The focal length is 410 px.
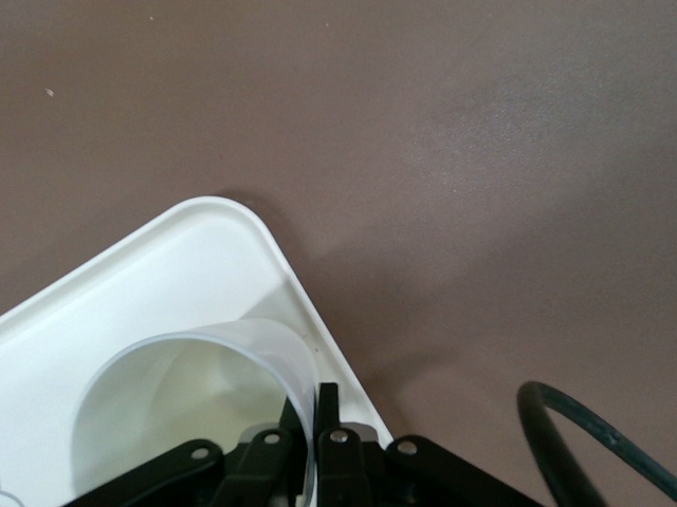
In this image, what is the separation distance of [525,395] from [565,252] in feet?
0.272

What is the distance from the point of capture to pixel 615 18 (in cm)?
19.0

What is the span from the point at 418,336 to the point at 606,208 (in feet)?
0.355

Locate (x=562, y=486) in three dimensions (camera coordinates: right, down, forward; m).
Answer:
(0.049, 0.051, 0.090)

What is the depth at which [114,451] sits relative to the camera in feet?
0.474

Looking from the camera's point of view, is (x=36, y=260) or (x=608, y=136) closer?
(x=608, y=136)

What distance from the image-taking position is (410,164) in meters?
0.198

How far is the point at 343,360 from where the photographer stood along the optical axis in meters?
0.195

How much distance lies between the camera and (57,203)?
21.0 centimetres

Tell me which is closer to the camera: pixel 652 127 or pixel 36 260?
pixel 652 127

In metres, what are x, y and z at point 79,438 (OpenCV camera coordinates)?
(-0.086, 0.061, 0.133)

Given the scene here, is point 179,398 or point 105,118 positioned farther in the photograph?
point 105,118

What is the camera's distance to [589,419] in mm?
193

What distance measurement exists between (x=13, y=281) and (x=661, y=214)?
1.070ft

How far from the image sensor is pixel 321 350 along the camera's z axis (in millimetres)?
200

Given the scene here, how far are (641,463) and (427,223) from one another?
15.4cm

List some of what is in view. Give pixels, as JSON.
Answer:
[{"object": "black cable", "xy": [600, 427]}]

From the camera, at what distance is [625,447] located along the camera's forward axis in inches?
7.65
